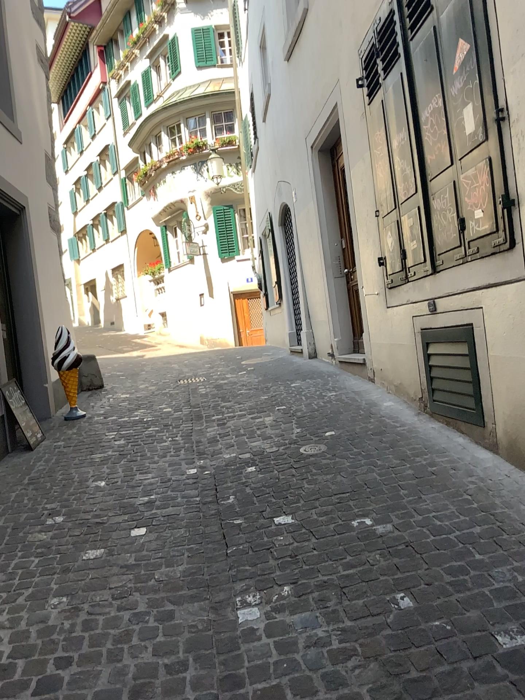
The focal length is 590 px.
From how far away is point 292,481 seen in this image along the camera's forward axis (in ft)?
11.5

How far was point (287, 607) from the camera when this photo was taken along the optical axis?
226 centimetres

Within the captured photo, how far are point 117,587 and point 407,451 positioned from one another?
202cm

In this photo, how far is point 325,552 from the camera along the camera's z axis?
2.62 meters

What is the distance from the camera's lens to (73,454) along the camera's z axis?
460cm

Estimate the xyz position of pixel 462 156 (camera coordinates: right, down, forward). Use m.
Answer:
(1.15, -1.11, 3.37)

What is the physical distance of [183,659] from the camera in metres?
2.03

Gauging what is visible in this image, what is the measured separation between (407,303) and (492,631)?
2924 mm

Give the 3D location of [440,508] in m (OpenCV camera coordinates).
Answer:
(0.87, 0.79, 2.88)

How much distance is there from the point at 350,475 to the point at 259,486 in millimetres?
539

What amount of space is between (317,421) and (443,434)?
1.07 meters

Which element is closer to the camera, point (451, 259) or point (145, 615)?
point (145, 615)

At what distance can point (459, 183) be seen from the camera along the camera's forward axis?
3.41m

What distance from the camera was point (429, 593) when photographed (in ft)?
7.25

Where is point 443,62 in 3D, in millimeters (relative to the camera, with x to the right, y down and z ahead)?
(1035, -1645, 3375)

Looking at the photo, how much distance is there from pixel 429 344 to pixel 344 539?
6.43 ft

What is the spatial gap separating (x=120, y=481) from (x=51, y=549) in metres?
0.92

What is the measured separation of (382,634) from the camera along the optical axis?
2.02 metres

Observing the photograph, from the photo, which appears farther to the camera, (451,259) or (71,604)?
(451,259)

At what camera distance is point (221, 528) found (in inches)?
119
